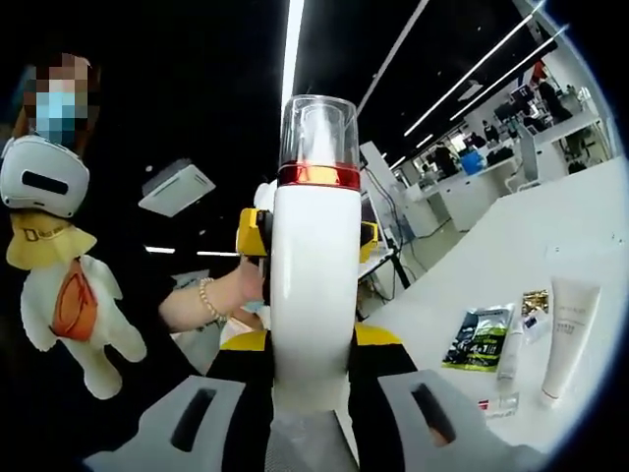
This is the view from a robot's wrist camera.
> Calculate the distance from the surface at (474,256) to the white bottle at (314,284). [cm] Roughly is fine. Tell me briefly.
Roughly 70 cm in a straight line.
> distance camera the white bottle at (314,284)
[cm] Roughly is fine. Tell me briefly.
That's 8 cm.
> Tell me how far it is between the surface at (393,346) and the surface at (350,120). [cm] Roughly is fine. Tell me briefly.
About 11 cm.
> Say the depth of the surface at (393,346). [cm] Roughly is fine. Tell me briefly.
The surface at (393,346) sits about 8 cm away.
